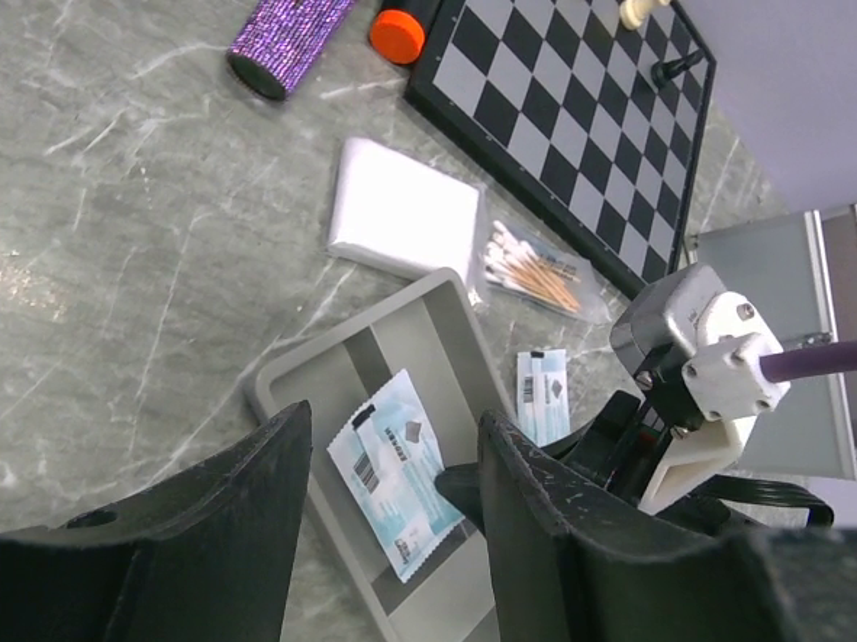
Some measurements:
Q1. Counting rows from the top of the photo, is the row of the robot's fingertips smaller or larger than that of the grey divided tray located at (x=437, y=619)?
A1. smaller

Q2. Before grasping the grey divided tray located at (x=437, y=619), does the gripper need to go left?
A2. nope

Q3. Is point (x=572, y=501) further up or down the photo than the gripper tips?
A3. down

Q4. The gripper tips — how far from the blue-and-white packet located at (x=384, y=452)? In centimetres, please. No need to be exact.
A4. 14 cm

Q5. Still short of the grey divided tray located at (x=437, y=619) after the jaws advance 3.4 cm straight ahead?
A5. nope

